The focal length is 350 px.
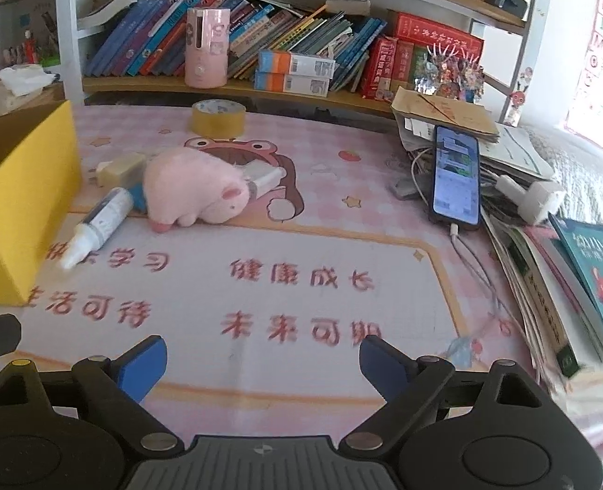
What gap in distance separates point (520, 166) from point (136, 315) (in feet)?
1.820

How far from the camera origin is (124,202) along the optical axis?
329mm

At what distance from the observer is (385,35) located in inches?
24.62

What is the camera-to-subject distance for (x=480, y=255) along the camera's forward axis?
0.402 metres

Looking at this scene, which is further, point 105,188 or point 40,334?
point 105,188

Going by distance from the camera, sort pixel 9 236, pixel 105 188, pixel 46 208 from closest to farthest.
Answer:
1. pixel 9 236
2. pixel 46 208
3. pixel 105 188

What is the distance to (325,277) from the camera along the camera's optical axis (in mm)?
330

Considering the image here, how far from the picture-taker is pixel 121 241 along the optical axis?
31.8 centimetres

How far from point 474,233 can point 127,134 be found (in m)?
0.551

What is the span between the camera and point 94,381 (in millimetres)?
69

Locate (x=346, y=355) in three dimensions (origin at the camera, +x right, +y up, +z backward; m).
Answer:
(0.037, -0.088, -0.268)

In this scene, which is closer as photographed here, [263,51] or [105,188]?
[105,188]

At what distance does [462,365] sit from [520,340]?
0.095 m

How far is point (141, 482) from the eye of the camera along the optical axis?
0.041 meters

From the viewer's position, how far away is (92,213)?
0.971 ft

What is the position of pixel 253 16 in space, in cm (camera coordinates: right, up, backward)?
(-8.2, 45.7, -58.3)

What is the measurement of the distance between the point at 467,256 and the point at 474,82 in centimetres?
46.3
